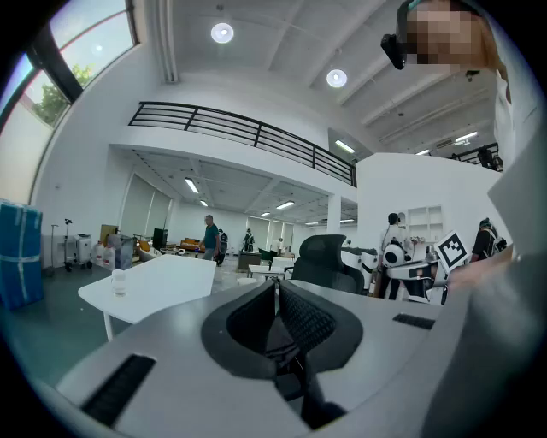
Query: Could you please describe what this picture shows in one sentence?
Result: A wide-angle view shows a bright, high-ceilinged workspace with pale tables, an office chair, a railed upper level, a few people in the background, and a person with a blurred face close by on the right.
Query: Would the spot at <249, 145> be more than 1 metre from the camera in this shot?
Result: yes
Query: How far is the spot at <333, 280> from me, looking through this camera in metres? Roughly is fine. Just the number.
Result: 0.5
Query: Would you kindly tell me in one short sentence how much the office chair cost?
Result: I can't tell the chair's price from this photo.
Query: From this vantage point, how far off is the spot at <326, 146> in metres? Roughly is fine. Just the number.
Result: 3.5
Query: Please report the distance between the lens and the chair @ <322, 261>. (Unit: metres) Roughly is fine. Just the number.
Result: 0.6
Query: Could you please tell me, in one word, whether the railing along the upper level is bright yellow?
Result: Black.
